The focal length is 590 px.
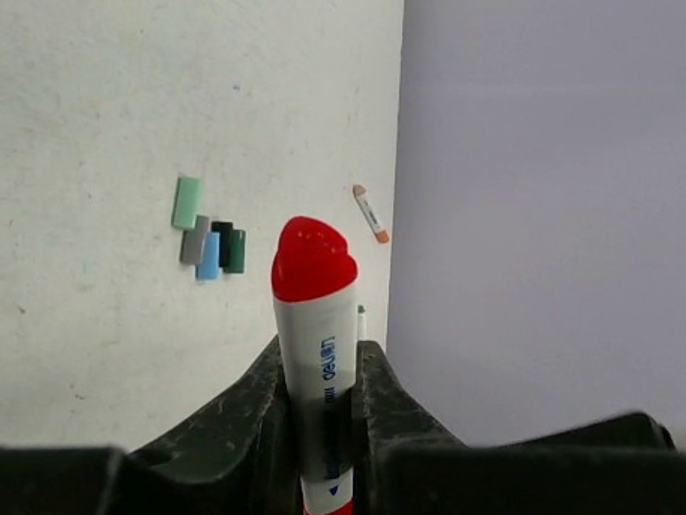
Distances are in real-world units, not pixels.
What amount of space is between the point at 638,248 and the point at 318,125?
456mm

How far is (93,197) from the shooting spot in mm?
289

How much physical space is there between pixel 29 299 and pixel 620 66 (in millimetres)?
739

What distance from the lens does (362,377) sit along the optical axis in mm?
111

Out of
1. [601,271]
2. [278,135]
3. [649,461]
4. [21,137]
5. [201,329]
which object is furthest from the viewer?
[601,271]

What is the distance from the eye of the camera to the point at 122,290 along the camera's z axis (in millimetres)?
312

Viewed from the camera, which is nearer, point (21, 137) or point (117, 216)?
point (21, 137)

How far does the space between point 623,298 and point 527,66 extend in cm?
32.8

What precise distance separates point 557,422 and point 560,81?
1.476ft

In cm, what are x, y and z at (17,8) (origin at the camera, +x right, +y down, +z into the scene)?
(-13.3, -10.2, 24.6)

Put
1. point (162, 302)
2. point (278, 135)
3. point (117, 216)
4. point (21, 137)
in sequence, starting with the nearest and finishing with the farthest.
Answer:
point (21, 137) < point (117, 216) < point (162, 302) < point (278, 135)

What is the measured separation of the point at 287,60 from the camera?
0.478m

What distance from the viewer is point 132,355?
1.054ft

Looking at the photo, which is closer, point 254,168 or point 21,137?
point 21,137

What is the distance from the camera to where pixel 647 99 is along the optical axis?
736 mm

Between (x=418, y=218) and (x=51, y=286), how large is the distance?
620mm

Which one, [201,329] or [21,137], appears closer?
[21,137]

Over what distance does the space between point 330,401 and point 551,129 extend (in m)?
0.749

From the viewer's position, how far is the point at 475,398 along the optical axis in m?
0.815

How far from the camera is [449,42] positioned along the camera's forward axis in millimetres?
819

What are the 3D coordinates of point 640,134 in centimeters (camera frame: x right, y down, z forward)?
(37.5, -15.5, 73.9)

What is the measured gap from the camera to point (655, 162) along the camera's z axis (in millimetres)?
733

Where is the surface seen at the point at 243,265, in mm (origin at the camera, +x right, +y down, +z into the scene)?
(-68, 5, 409)
